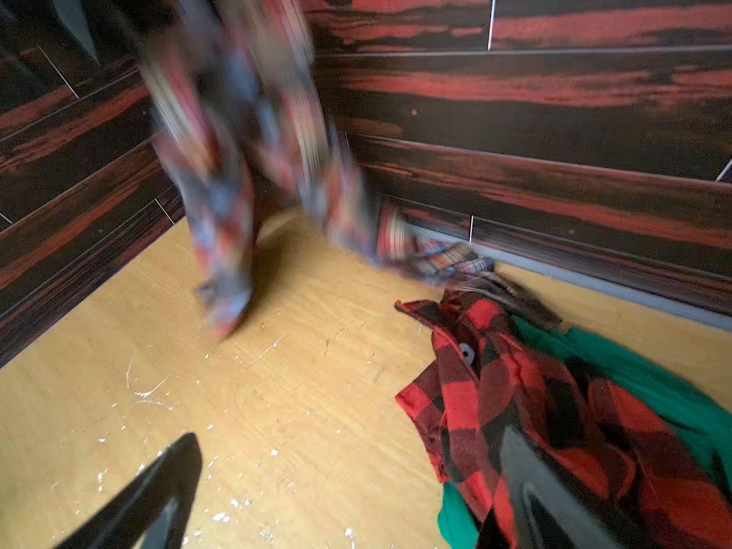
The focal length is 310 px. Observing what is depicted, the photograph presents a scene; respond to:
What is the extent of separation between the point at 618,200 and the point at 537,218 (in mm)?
89

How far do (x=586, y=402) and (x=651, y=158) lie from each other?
0.242 meters

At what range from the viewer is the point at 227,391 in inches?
16.96

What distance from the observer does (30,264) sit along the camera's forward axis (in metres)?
0.563

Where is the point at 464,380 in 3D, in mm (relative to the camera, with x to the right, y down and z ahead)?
(90, 93, 298)

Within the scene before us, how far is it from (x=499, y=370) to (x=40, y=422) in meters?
0.655

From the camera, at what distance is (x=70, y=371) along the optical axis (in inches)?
19.44

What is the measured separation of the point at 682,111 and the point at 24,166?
3.099ft

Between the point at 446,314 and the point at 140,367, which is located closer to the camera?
the point at 446,314

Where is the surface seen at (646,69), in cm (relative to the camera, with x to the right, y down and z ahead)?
(24.8, -17.2, 29.0)

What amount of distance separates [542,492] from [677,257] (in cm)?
46.9

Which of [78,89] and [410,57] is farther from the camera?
[78,89]

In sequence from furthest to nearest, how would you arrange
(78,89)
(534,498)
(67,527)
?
(78,89) > (67,527) > (534,498)

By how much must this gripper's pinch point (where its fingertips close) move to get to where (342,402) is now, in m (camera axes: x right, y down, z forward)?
(-0.023, 0.106, 0.306)

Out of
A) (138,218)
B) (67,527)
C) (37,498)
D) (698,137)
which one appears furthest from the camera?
(138,218)

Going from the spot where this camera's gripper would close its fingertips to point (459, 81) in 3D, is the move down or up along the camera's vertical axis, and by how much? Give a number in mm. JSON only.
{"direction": "up", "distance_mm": 265}

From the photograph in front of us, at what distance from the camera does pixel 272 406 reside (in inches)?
16.14

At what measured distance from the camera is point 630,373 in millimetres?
371

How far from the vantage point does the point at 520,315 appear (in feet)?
1.305

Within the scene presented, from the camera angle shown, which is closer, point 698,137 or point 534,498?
point 534,498

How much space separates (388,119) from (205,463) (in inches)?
19.97

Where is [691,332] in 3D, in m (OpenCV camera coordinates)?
(0.387, 0.065, 0.400)

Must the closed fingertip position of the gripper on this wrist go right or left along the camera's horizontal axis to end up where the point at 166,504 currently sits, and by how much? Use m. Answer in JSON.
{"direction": "left", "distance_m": 0.047}

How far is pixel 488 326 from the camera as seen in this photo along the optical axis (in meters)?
0.330

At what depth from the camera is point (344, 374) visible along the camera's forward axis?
0.424 m

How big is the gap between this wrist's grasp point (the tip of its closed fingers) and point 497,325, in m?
0.267

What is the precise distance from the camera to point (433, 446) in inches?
13.35
